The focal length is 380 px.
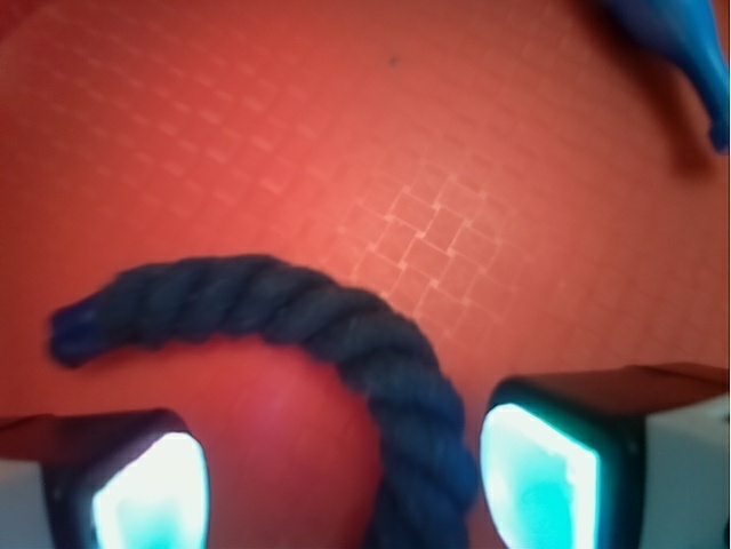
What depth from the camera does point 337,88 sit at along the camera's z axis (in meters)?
0.095

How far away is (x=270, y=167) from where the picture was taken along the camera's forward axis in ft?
0.301

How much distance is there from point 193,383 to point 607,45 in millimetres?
139

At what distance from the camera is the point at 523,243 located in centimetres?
9.0

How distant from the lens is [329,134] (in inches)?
3.66

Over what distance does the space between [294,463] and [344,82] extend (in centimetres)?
9.2

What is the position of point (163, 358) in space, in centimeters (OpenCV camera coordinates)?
(-4.1, 1.8, 8.3)

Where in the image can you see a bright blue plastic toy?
[679, 46]

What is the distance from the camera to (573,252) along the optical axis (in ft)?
0.295

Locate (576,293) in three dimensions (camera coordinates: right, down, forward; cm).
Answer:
(5.5, 0.3, 8.9)

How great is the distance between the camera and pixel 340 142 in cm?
9.3

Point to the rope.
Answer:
(344, 327)

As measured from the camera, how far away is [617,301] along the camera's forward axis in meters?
0.088

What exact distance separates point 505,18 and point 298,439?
120 millimetres

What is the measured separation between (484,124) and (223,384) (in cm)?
8.9

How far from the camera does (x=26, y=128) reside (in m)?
0.092
